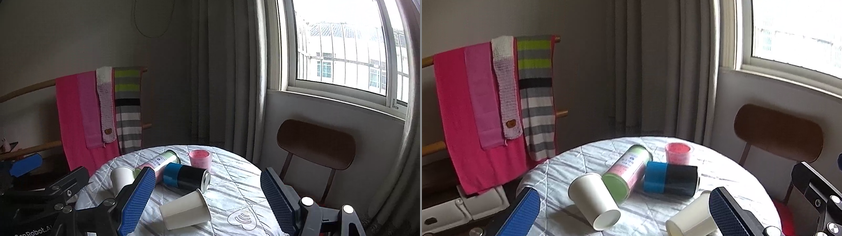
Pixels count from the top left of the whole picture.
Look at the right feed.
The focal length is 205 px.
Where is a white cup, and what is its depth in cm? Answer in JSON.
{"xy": [594, 203], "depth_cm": 31.7}
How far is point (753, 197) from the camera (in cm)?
37.1
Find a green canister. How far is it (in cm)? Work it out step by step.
Position in the image: (626, 175)
Opposite edges: (617, 160), (637, 181)
Size in the image = √((637 − 617)² + (181 − 160)²) = 29 px
Actual size ≈ 5.9 cm
Distance from the camera = focal length × actual size ÷ size in the image = 205 × 5.9 ÷ 29 = 41.7 cm
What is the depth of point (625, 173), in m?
0.392
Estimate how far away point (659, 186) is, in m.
0.398
